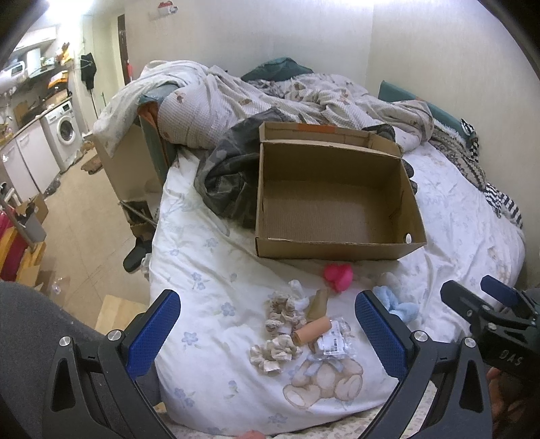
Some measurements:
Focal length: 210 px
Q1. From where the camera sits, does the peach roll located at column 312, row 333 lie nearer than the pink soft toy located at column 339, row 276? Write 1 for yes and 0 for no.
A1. 1

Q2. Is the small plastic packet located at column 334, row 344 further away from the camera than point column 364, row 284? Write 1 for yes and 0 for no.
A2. 0

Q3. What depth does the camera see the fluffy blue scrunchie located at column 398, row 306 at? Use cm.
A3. ~26.1 cm.

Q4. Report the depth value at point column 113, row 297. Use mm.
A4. ~585 mm.

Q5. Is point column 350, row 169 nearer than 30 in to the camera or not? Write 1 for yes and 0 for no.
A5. 1

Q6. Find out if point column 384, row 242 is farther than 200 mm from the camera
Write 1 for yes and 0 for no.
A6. 1

